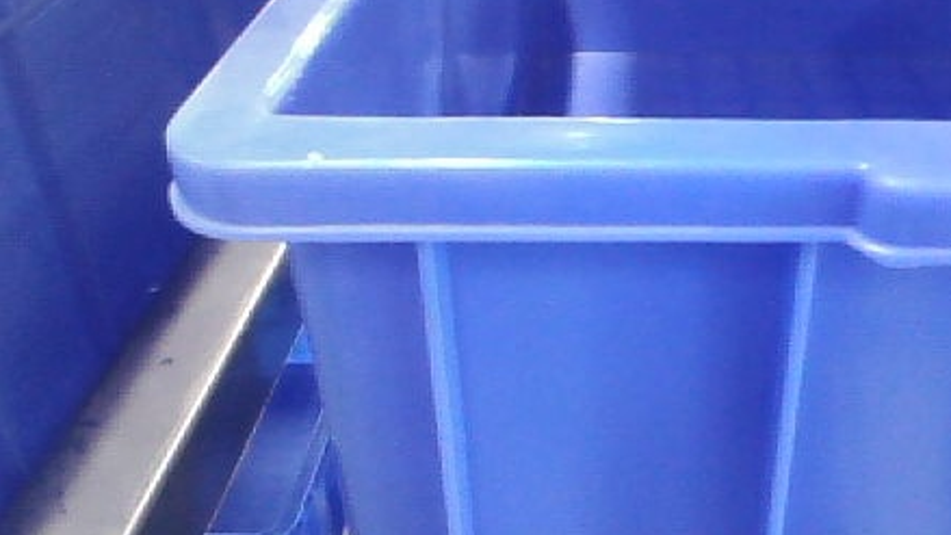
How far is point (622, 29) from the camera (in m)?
0.639
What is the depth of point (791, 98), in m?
0.588
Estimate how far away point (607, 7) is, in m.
0.633
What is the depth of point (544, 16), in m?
0.637
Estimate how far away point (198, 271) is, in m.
0.410
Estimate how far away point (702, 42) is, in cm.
63.8
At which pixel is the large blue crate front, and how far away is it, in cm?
(893, 118), 57.5 cm
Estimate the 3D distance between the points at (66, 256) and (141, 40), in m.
0.101
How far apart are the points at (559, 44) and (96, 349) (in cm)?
34.9
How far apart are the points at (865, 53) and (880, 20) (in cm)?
2.0
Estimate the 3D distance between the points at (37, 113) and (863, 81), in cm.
42.6
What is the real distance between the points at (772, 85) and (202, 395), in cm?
37.0
